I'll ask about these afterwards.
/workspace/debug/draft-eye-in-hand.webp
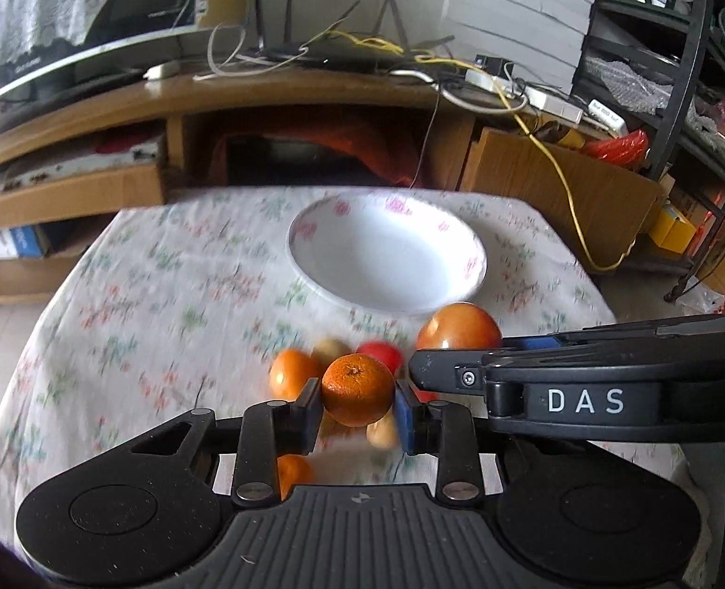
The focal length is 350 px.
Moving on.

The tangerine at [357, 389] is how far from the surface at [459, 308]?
Estimated: 5.5 centimeters.

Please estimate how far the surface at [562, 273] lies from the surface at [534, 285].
Close to 5.1 centimeters.

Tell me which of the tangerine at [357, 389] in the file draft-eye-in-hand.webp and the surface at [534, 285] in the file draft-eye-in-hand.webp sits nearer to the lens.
The tangerine at [357, 389] in the file draft-eye-in-hand.webp is the nearer one.

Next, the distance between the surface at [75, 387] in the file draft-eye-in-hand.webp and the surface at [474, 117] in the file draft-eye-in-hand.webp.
Somewhere around 59.4 centimeters.

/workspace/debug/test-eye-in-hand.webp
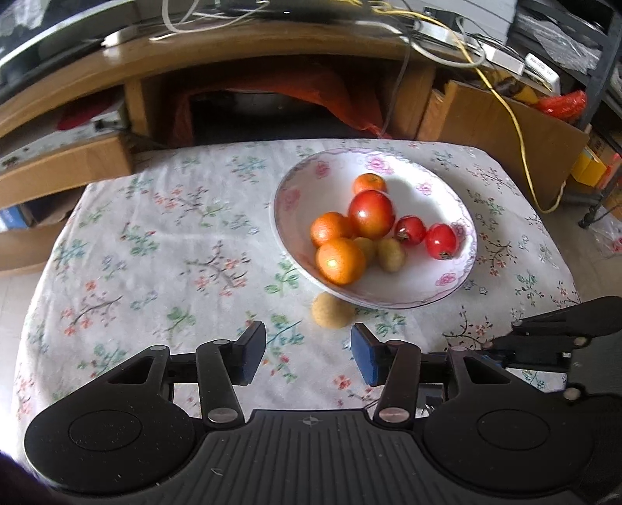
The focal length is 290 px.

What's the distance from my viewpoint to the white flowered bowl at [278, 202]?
It's roughly 23.6 centimeters from the lens.

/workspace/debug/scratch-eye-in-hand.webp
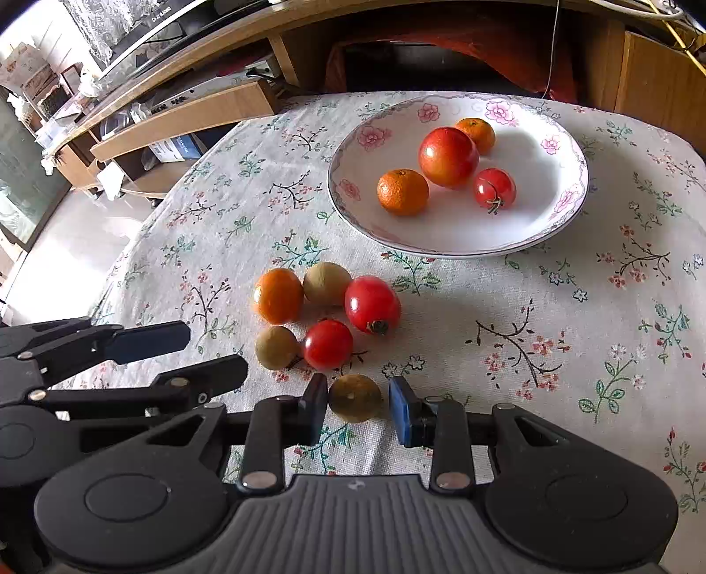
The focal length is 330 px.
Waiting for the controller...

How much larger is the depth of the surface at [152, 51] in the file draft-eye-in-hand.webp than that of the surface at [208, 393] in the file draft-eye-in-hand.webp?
My estimate is 32.6 centimeters.

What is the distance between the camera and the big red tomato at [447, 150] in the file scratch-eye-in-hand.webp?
It's roughly 19.0 centimeters from the lens.

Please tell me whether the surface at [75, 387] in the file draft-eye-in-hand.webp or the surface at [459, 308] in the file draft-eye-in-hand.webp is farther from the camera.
The surface at [75, 387] in the file draft-eye-in-hand.webp lies farther out.

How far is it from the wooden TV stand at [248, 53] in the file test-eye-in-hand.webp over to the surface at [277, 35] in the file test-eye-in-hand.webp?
It comes to 4.1 centimeters.

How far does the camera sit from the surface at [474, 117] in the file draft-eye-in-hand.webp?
47.8 centimeters from the camera.

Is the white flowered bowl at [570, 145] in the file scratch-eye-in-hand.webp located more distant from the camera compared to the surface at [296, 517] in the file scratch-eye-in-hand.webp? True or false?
True

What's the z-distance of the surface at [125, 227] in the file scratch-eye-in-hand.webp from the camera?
Its depth is about 118.9 centimeters.

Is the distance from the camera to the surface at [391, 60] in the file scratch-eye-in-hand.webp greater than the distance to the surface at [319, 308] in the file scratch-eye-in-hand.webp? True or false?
True

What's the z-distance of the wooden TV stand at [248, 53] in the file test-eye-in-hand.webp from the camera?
Its depth is about 24.5 centimeters.

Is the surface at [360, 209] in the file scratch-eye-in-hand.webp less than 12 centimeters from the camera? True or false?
False

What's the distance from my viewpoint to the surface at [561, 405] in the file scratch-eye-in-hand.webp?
I'd estimate 13.7 centimeters.

